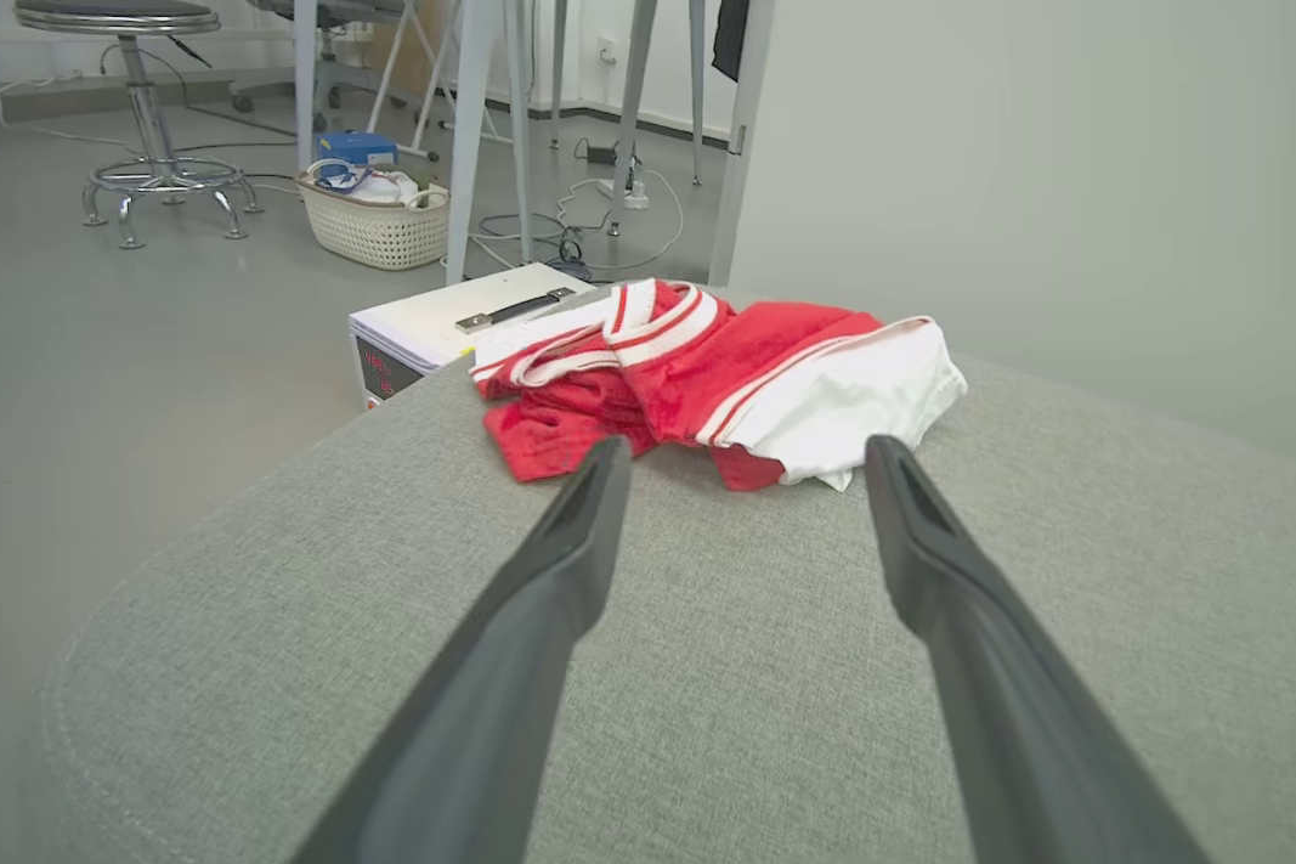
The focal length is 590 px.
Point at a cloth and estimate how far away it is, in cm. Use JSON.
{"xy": [767, 384], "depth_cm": 28.5}
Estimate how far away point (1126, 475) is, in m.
0.35
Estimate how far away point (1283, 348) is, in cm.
59.5
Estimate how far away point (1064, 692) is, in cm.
6.3
